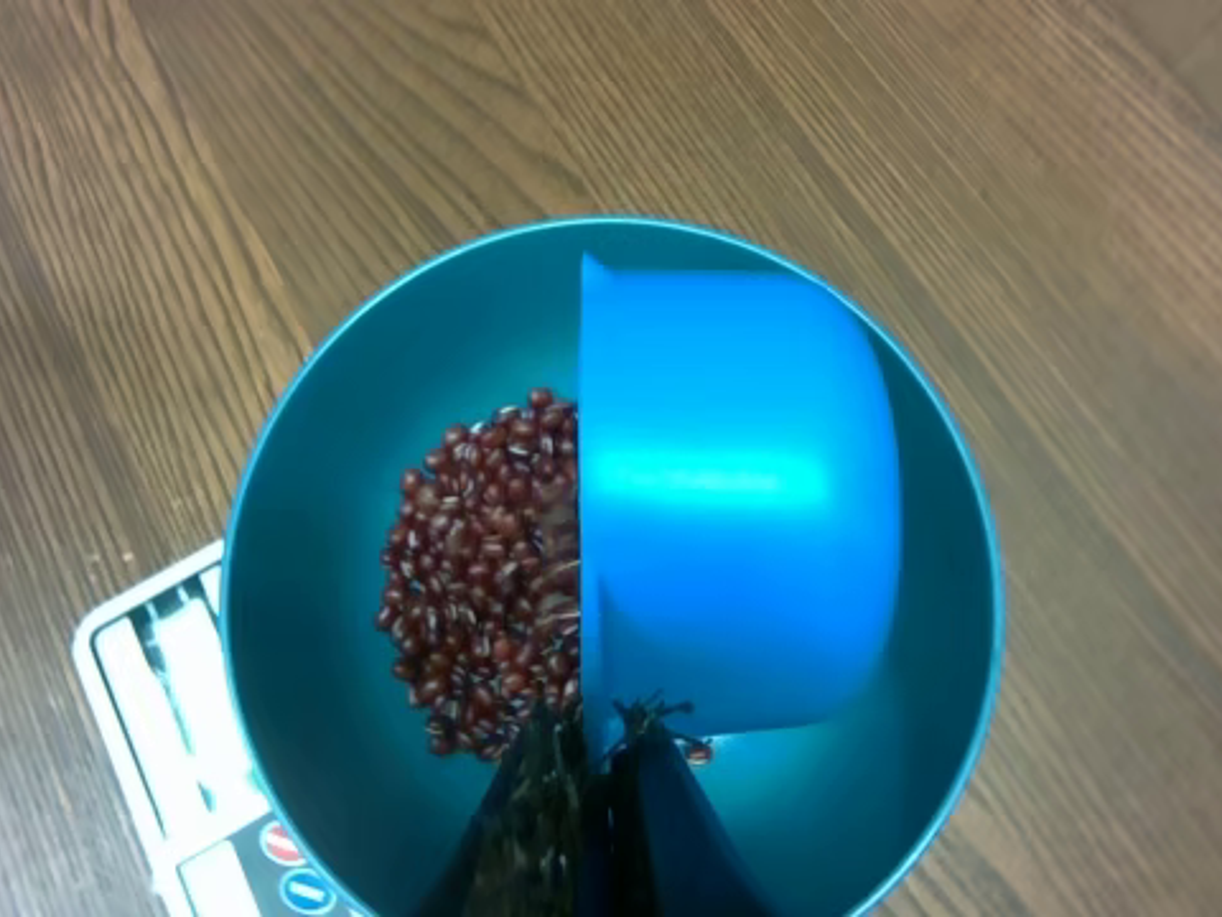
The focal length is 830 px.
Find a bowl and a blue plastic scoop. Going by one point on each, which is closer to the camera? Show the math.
Bowl: at (836, 790), depth ~ 19.9 cm
Blue plastic scoop: at (739, 497), depth ~ 11.0 cm
Depths: 11.0 < 19.9
Answer: blue plastic scoop
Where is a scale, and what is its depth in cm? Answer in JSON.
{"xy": [230, 869], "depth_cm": 23.2}
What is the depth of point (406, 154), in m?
0.32
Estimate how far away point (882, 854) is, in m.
0.17
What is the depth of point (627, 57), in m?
0.34
